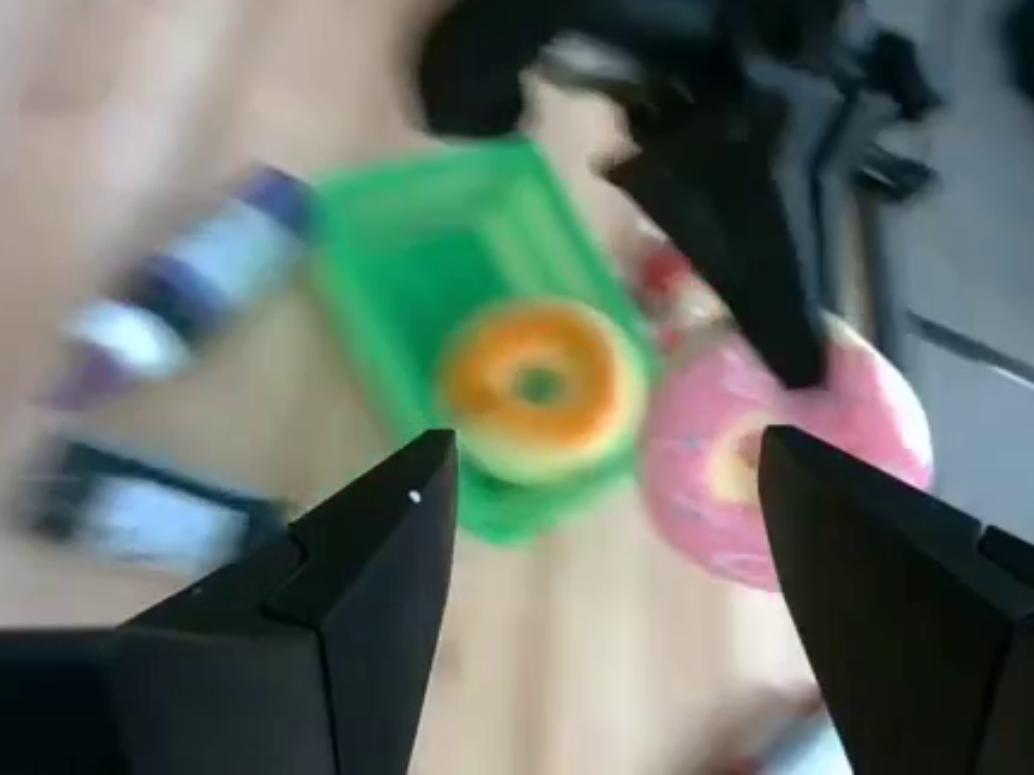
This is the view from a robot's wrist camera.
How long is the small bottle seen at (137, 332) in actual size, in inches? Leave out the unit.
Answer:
4.7
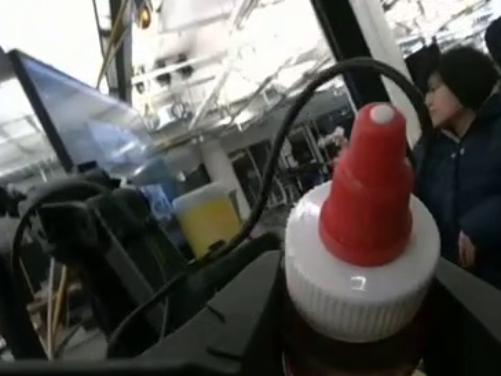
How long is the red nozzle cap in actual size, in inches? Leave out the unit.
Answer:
1.1
